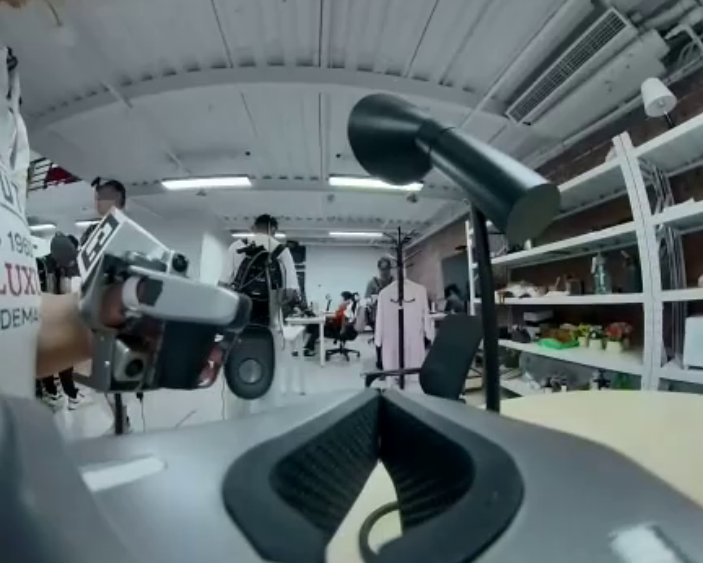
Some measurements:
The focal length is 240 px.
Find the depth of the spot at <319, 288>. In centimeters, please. The distance from the camera to the spot at <319, 288> is 498.3 centimeters.
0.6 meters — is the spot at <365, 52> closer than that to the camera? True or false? false
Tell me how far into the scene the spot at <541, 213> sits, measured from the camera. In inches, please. The spot at <541, 213> appears at a camera distance of 4.9 inches.
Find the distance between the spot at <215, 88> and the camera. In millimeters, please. The distance from the camera to the spot at <215, 88> is 1497 millimeters.
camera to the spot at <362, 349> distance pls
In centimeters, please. The spot at <362, 349> has a depth from the camera of 476.2 centimeters.
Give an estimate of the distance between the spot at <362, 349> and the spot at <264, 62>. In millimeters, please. The actual distance between the spot at <362, 349> and the spot at <264, 62> is close to 4542 millimeters.
